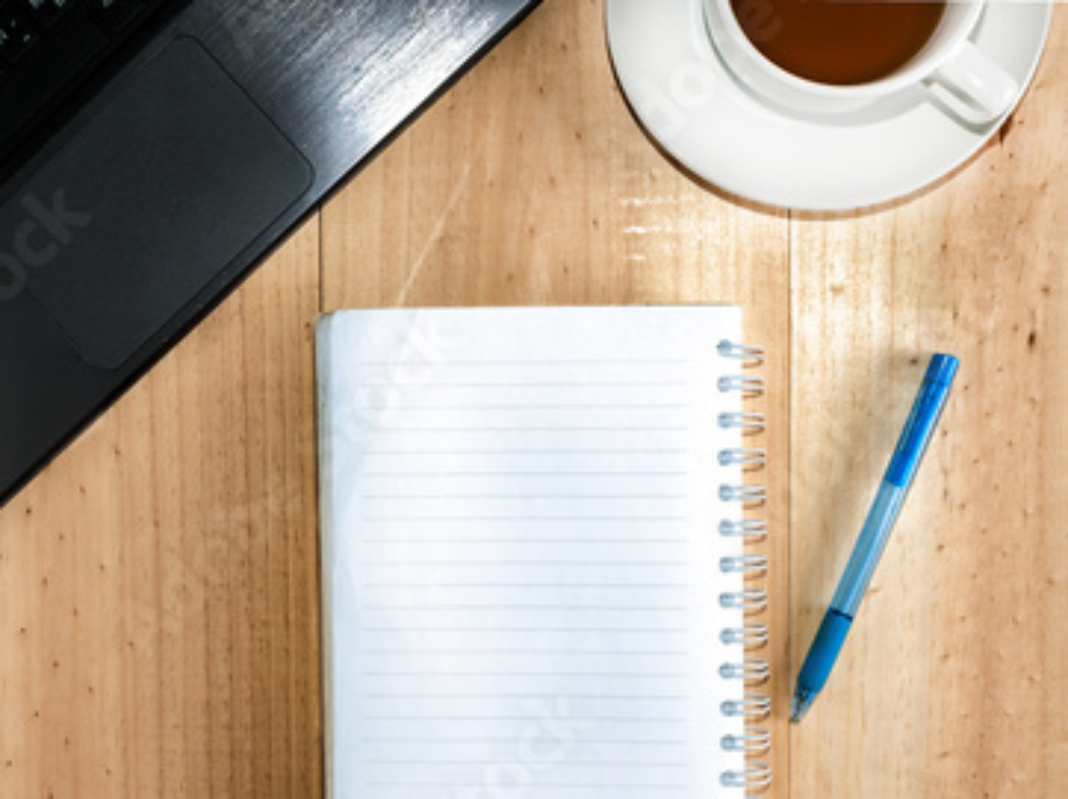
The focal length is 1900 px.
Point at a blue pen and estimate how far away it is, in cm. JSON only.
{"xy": [874, 532], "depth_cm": 67.8}
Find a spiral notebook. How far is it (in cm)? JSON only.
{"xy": [541, 602], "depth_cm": 68.2}
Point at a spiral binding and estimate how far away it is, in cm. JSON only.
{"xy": [747, 632], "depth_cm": 68.7}
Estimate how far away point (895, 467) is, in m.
0.676
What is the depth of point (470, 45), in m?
0.676
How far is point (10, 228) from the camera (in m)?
0.686
